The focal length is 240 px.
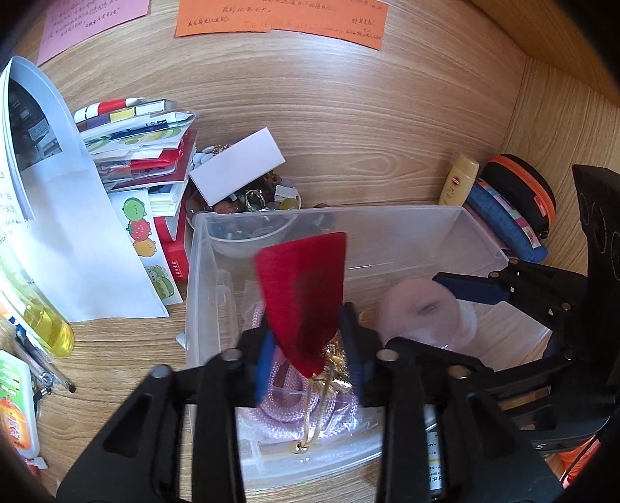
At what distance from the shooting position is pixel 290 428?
0.103m

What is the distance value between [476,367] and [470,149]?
0.384 metres

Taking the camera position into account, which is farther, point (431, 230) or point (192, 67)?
point (431, 230)

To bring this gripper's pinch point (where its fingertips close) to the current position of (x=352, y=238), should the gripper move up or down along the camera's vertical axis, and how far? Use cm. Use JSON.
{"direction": "up", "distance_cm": 4.5}

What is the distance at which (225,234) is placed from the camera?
0.170 metres

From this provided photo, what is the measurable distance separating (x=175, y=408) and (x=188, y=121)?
159mm

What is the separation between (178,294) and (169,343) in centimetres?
4.4

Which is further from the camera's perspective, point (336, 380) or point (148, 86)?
point (148, 86)

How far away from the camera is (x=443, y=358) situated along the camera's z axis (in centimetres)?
8.8

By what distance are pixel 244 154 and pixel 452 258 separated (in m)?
0.238

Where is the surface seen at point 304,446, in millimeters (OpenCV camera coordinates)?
(-3, 108, 98)

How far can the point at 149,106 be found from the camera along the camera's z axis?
126mm

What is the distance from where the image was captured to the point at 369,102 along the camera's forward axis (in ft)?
0.749

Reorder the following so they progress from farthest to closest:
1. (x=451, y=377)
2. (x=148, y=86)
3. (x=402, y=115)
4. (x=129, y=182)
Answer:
1. (x=402, y=115)
2. (x=148, y=86)
3. (x=129, y=182)
4. (x=451, y=377)

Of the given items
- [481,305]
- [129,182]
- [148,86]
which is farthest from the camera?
[481,305]

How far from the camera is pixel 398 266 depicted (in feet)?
0.809

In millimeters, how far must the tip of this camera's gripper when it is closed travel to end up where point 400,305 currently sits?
57

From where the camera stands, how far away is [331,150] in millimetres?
261

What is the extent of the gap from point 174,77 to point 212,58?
39 millimetres

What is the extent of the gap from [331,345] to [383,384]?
57 millimetres

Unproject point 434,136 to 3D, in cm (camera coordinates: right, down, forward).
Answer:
(18.0, -16.5, 28.2)

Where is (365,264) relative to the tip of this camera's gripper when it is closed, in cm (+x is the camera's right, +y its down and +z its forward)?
(5.7, -2.0, 11.1)

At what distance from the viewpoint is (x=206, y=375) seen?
6.7 cm

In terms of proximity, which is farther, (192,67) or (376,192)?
(376,192)

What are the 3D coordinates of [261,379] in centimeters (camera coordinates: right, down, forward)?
(-1.8, 4.7, 7.5)

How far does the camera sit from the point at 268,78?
18.3cm

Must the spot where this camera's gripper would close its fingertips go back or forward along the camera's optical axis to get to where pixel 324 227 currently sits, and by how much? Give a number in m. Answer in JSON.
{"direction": "forward", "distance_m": 0.061}
